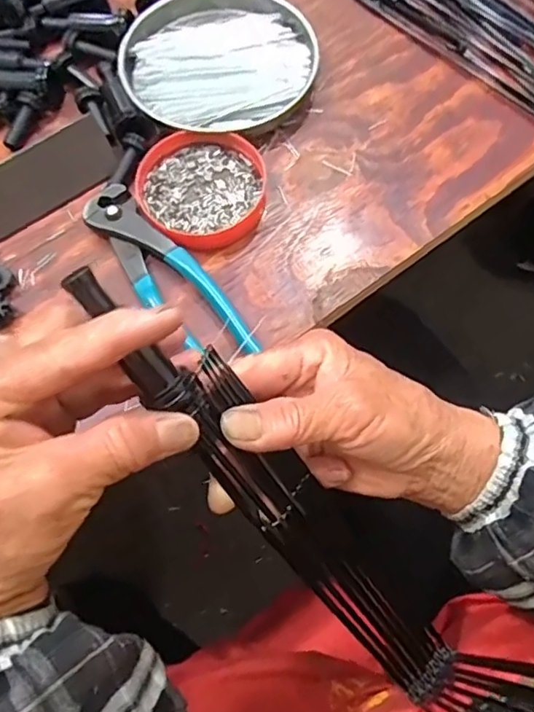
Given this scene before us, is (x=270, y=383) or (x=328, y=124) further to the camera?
(x=328, y=124)

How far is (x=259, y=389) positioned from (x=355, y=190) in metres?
0.17

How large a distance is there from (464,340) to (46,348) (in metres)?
1.10

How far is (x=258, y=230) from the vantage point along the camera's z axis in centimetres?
36.3

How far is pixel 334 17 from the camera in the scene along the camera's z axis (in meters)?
0.43

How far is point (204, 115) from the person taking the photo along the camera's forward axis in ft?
1.27

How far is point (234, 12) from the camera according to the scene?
434 millimetres

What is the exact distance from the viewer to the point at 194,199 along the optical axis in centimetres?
36.9

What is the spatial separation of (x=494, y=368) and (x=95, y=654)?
1112 mm

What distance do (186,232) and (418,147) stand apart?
0.17m

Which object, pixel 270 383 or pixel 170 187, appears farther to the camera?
pixel 170 187

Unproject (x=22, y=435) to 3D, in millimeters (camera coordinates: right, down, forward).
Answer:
(-89, 29, 211)

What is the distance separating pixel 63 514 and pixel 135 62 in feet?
1.10

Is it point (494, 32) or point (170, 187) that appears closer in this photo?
point (170, 187)

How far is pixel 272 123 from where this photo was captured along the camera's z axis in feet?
1.29

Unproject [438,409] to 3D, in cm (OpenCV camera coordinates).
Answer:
(8.3, 2.6, 27.1)

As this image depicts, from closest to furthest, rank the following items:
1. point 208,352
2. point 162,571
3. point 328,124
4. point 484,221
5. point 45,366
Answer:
point 45,366 < point 208,352 < point 328,124 < point 162,571 < point 484,221

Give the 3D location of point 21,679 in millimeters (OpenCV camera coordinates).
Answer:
(-86, 114, 203)

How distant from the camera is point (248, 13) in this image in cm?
43.4

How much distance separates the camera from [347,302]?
0.34m

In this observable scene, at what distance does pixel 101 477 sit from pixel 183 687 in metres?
0.32

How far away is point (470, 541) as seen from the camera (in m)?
0.29

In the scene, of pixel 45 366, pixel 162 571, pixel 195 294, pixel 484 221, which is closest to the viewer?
pixel 45 366
